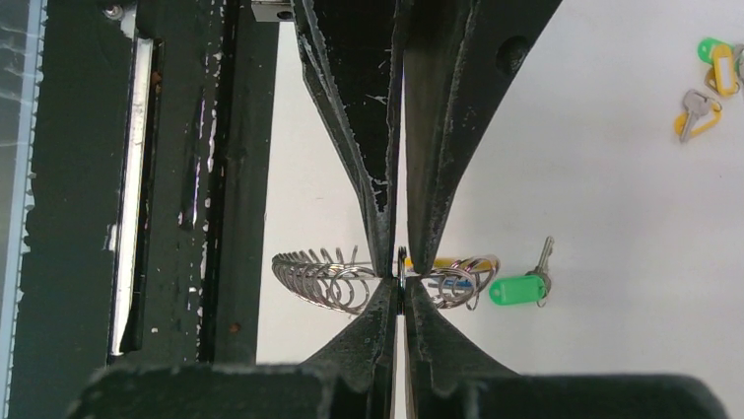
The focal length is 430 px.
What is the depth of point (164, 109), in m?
0.311
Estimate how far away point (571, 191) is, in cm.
36.9
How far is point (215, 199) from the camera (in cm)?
32.1
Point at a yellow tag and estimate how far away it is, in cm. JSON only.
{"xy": [722, 53], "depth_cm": 39.2}
